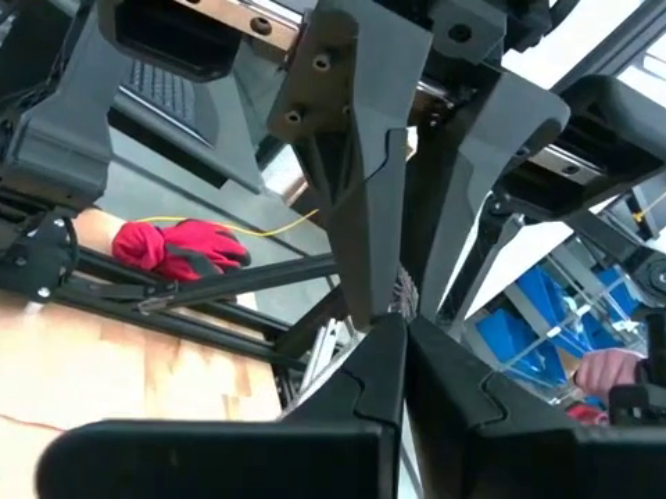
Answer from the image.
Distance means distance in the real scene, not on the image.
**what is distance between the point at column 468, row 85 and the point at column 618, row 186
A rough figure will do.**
about 0.07 m

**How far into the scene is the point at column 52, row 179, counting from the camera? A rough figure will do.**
about 0.36 m

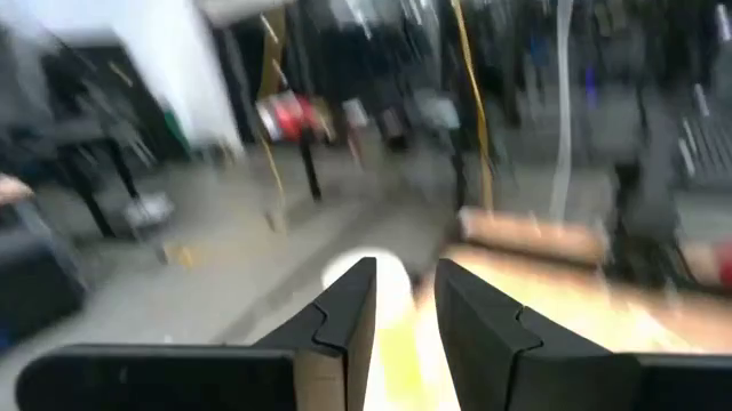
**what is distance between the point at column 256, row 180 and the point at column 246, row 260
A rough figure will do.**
about 1.64 m

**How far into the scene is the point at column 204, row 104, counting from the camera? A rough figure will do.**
about 3.83 m

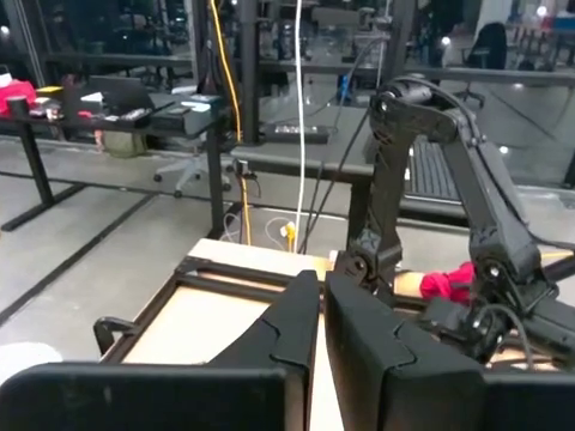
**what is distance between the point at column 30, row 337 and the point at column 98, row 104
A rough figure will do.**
about 1.31 m

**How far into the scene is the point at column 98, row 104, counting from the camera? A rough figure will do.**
about 2.24 m

